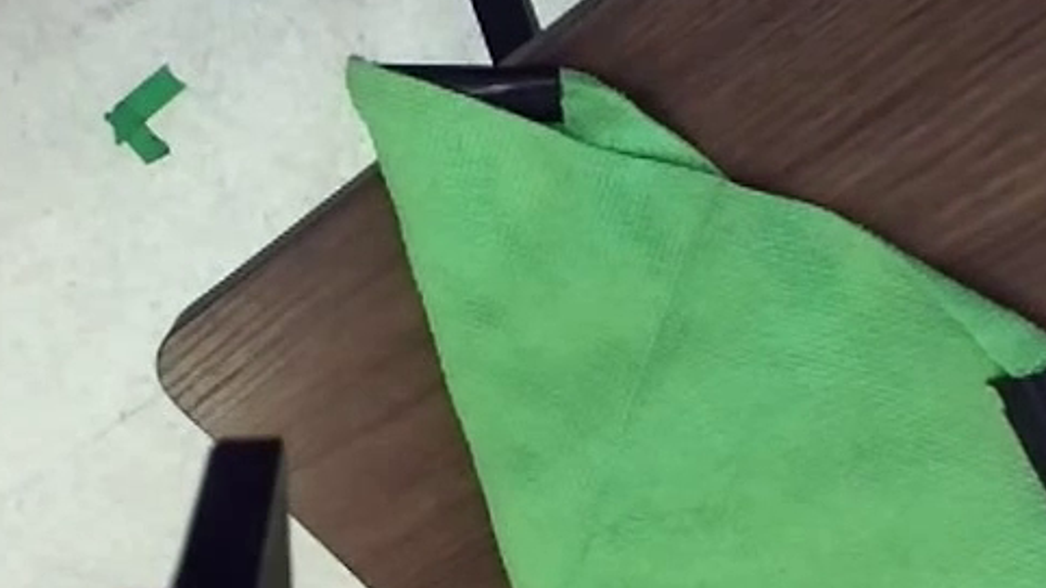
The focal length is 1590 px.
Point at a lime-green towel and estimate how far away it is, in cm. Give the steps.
Position in the image: (780, 532)
Opposite edges: (475, 462), (978, 295)
Size in pixels = sqrt((978 - 475)^2 + (462 - 295)^2) = 530 px
Actual size: about 14.3 cm
Depth = focal length * actual size / size in pixels = 1590 * 14.3 / 530 = 42.9 cm
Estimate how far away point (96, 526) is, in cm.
152.1
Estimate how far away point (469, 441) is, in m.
0.462
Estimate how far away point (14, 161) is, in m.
1.311
